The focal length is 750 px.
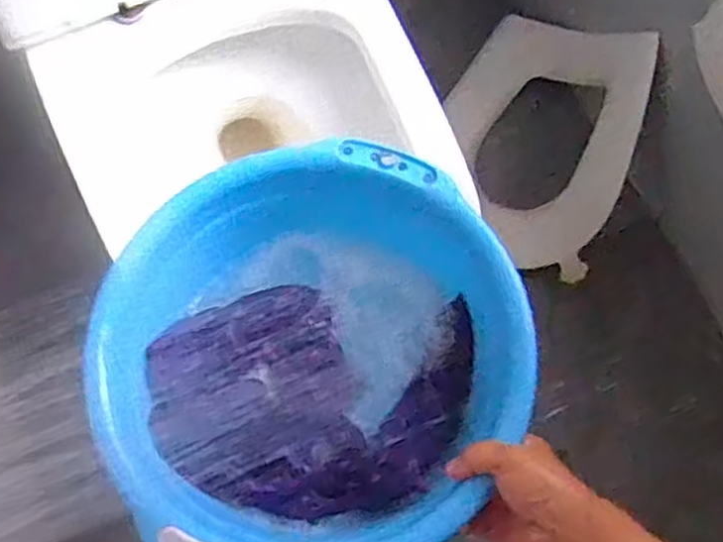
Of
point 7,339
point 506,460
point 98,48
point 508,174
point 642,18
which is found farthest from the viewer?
point 508,174

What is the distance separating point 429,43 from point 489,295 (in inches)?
31.53

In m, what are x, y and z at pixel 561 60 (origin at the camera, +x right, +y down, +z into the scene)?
(0.292, -0.306, 1.089)

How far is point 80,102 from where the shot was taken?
86.4cm

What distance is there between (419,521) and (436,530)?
14mm

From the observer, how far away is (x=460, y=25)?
1.228m

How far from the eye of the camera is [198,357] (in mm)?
622

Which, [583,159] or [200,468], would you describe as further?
[583,159]

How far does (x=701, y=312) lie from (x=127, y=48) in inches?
35.16

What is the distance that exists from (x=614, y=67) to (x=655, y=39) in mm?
75

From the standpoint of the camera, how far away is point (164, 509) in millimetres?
528

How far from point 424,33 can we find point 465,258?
2.565ft

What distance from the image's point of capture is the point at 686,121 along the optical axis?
94.9cm

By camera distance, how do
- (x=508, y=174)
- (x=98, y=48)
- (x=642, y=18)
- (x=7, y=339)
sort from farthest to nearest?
(x=508, y=174) → (x=7, y=339) → (x=642, y=18) → (x=98, y=48)

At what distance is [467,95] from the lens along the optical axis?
1.224 metres

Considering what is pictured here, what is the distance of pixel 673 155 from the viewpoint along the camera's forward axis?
39.51 inches

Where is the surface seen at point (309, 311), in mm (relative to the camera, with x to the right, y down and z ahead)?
(-45, 35, 650)

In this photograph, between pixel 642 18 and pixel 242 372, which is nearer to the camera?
pixel 242 372

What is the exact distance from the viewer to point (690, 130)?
3.110 feet

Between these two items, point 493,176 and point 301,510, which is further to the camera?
point 493,176

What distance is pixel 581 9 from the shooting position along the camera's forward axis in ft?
3.451

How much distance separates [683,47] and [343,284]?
0.558m

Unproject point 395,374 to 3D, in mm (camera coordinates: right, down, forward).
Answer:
(29, 88, 641)
